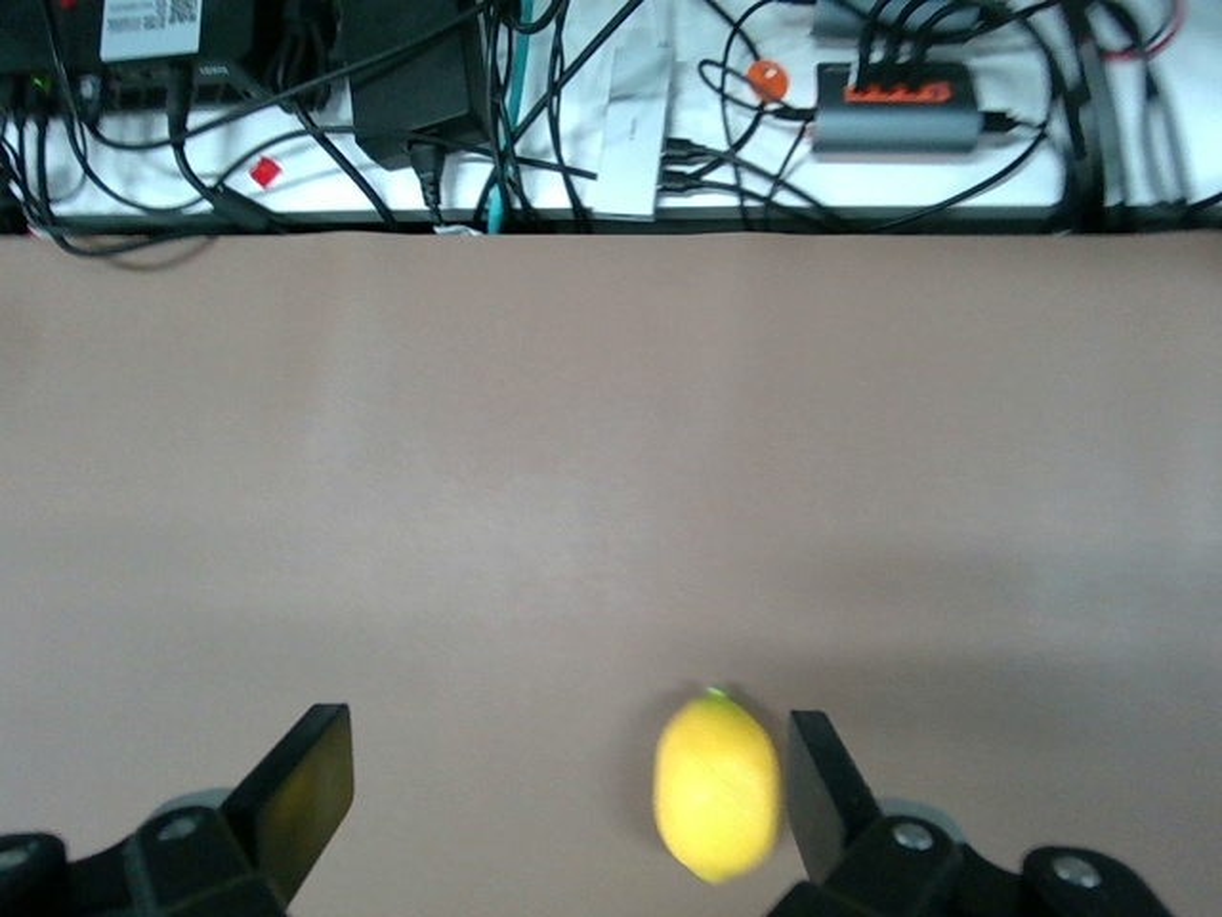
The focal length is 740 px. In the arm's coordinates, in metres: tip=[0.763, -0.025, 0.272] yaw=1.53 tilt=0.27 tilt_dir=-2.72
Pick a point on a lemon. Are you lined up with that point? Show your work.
Lemon: at (718, 788)
Where the gripper would land: (660, 645)
Gap right in the picture ~ 0.031 m
Gap up in the picture ~ -0.065 m
Picture right, in the arm's axes = (cos(yaw), sin(yaw)) = (cos(1.53), sin(1.53)) = (0.041, 0.999)
Picture up, in the arm's axes = (-sin(yaw), cos(yaw)) = (-0.999, 0.041)
Move = gap right * picture right + gap up * picture up = 0.031 * (0.041, 0.999) + (-0.065) * (-0.999, 0.041) = (0.066, 0.028) m
New position = tip + move = (0.763, -0.025) + (0.066, 0.028) = (0.829, 0.003) m
Distance to move = sqrt(0.066**2 + 0.028**2) = 0.072 m
Lined up (within 0.02 m)? 0.072 >= 0.02, so no
